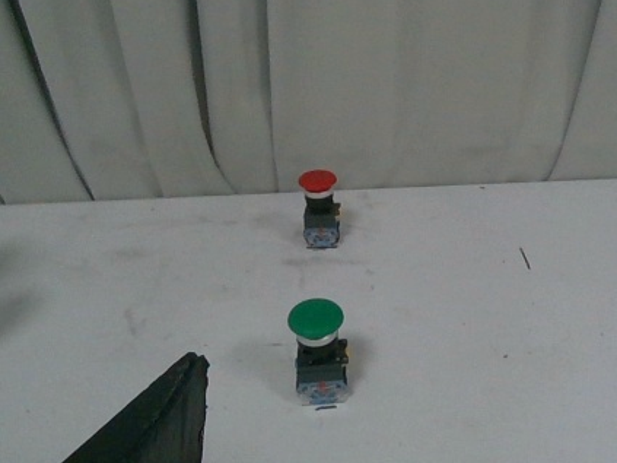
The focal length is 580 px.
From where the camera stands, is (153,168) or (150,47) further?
(153,168)

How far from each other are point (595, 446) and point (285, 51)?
17.92 inches

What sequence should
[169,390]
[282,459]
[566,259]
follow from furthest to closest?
1. [566,259]
2. [282,459]
3. [169,390]

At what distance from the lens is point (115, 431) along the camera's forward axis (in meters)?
0.082

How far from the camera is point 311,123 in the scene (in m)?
0.652

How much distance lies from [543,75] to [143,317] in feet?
1.555

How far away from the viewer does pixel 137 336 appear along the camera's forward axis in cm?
52.0

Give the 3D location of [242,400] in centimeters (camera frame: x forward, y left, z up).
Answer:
(44.3, 4.8, -12.6)

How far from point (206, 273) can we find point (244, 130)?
17.5 centimetres

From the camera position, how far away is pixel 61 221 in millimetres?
709

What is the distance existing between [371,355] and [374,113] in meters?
0.290

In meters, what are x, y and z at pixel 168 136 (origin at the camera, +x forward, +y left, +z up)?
(0.672, 0.155, 0.107)

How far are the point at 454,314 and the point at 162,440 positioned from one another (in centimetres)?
44.4

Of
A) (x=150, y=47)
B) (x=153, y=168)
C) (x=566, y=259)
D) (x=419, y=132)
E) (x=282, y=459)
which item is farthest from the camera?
(x=153, y=168)

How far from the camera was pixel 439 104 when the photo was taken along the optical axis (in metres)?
0.629

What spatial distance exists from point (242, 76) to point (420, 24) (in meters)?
0.193

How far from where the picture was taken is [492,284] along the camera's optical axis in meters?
0.531

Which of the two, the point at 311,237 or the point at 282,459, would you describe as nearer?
the point at 282,459

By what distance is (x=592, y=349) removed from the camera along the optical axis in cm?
44.7

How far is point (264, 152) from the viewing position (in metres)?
0.683

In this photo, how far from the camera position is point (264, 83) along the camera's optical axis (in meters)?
0.628

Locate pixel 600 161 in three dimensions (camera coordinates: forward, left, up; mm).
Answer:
(664, -352, 85)

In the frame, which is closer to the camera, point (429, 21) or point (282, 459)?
point (282, 459)
